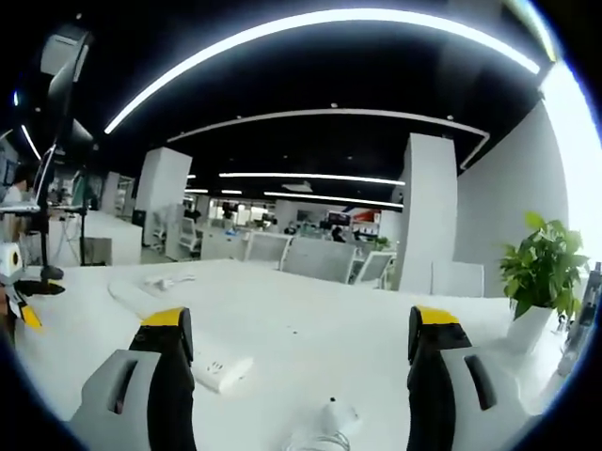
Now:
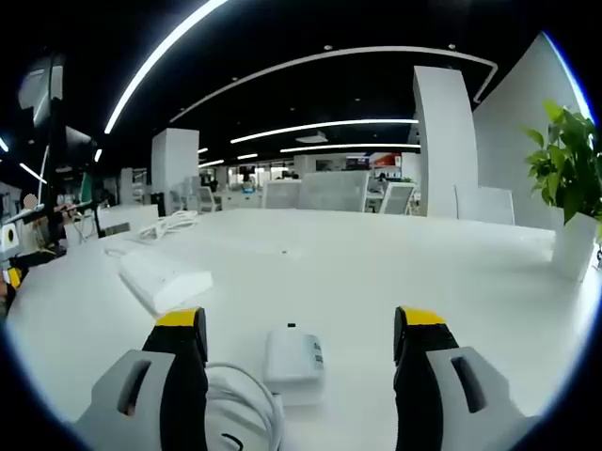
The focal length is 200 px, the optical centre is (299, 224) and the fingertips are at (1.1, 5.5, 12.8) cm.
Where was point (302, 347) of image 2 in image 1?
[347, 414]
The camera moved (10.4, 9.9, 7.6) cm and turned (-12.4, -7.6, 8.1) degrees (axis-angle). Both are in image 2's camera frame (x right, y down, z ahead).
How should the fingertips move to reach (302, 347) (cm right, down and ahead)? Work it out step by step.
In image 1: (347, 414)
Lens distortion: too large to triangulate
Estimated depth ~ 10.4 cm
Right of the camera ~ 0.2 cm
Down from the camera ~ 7.4 cm
From the fingertips = (right, down, depth) - fingertips = (0.2, 7.4, 10.4) - (1.1, 5.5, 12.8) = (-0.9, 1.9, -2.4) cm
Between the fingers? no
